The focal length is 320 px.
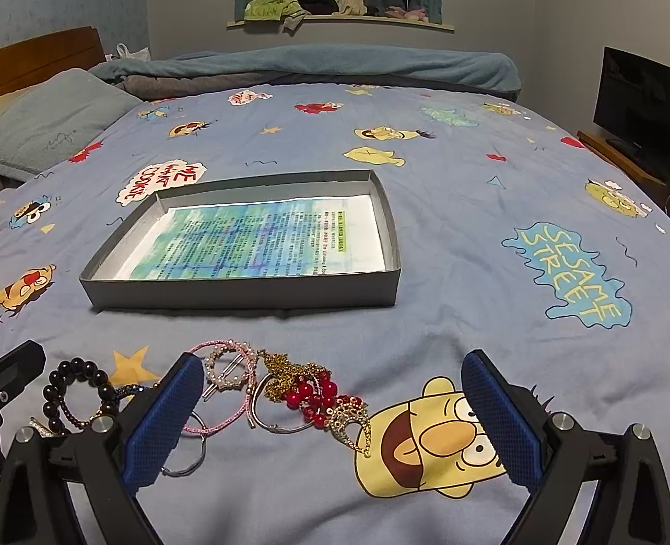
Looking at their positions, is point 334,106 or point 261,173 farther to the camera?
point 334,106

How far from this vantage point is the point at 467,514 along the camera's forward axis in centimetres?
13.9

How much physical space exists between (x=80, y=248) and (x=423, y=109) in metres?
0.821

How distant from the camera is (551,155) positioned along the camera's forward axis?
53.8cm

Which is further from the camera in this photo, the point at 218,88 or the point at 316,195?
the point at 218,88

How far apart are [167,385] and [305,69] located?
4.074 feet

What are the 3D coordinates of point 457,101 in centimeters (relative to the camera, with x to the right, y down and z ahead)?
(38.3, -53.0, 84.8)

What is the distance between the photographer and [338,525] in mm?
139

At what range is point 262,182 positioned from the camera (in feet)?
1.241

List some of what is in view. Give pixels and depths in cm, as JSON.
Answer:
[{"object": "gold crescent pendant", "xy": [352, 419], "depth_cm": 18.2}]

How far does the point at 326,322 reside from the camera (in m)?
0.238

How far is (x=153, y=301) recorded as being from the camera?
0.804 feet

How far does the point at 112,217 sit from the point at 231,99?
2.249ft

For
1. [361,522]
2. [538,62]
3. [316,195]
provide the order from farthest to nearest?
1. [538,62]
2. [316,195]
3. [361,522]

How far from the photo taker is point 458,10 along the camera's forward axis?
1596 mm

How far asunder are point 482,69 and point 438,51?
0.634 feet

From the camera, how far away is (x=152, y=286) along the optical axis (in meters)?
0.233

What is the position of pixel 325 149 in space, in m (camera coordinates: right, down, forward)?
(-0.017, -0.213, 0.527)
